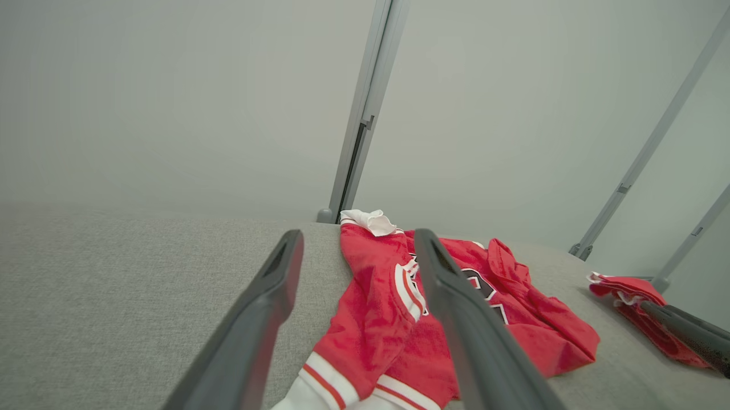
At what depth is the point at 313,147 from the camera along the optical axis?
671 mm

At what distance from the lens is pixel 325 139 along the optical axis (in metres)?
0.671

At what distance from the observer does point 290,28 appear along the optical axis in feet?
1.793

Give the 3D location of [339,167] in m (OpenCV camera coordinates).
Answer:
(-0.068, -0.133, 0.714)

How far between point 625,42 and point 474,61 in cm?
48.3

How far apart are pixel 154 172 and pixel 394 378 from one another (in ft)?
2.196

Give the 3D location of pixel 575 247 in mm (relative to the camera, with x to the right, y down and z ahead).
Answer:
(842, 114, 1104)

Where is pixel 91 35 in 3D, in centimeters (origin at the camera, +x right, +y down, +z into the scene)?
(-49.1, -33.2, 46.4)

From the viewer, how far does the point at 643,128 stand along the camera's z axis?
2.961 ft

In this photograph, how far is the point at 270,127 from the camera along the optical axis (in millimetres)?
624

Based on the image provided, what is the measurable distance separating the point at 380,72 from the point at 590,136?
2.379ft

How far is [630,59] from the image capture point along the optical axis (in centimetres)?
76.9

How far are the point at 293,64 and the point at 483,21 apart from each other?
44.8 cm

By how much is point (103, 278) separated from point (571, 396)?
0.424 metres

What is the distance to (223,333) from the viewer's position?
64 millimetres

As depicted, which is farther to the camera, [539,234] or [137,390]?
[539,234]

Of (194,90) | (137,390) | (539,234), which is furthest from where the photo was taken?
(539,234)

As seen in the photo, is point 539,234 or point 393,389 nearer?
point 393,389

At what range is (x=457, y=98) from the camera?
70.3cm

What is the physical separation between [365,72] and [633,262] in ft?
4.830

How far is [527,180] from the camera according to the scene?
2.900 feet

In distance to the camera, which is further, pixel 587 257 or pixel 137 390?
pixel 587 257

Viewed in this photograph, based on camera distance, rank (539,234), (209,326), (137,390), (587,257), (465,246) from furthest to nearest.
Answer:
(587,257)
(539,234)
(465,246)
(209,326)
(137,390)
